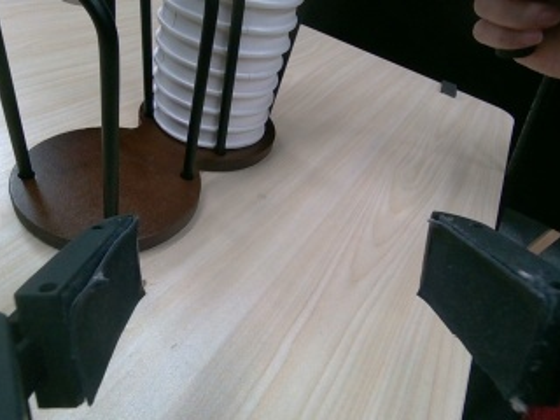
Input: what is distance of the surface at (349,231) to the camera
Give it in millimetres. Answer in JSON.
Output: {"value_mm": 260}
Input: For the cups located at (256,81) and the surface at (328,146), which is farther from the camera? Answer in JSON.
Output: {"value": "surface at (328,146)"}
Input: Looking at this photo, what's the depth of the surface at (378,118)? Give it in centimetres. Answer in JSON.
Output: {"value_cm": 40.7}
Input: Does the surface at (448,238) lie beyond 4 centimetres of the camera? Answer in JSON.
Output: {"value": true}
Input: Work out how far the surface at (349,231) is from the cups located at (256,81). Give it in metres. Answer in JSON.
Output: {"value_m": 0.116}
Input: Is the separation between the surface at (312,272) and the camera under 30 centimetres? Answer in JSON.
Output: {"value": true}
